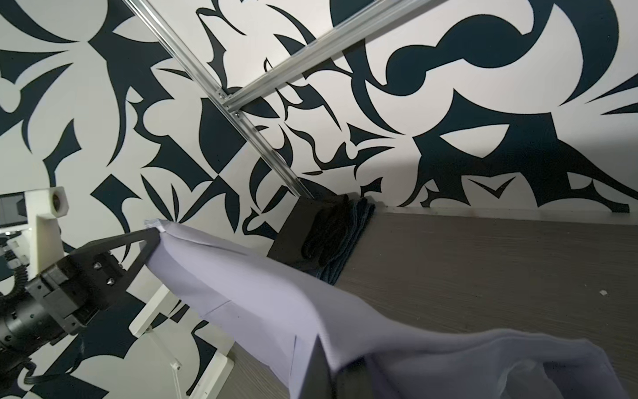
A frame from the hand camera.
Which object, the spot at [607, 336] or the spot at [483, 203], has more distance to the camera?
spot at [483, 203]
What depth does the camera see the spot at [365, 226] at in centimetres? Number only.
78.6
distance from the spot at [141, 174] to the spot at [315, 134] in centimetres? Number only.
41.5
